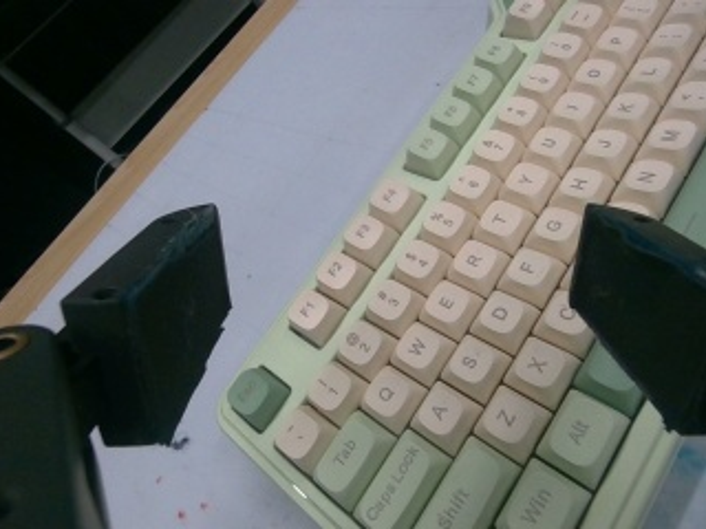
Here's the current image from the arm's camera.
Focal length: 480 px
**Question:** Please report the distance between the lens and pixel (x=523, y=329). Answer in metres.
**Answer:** about 0.154 metres

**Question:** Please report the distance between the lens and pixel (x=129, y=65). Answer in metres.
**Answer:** about 1.504 metres

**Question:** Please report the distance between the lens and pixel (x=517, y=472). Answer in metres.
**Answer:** about 0.135 metres

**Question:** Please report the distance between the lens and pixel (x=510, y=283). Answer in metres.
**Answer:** about 0.161 metres

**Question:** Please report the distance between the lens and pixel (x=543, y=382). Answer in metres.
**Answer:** about 0.140 metres

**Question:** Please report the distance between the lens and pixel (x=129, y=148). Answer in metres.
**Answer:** about 1.579 metres

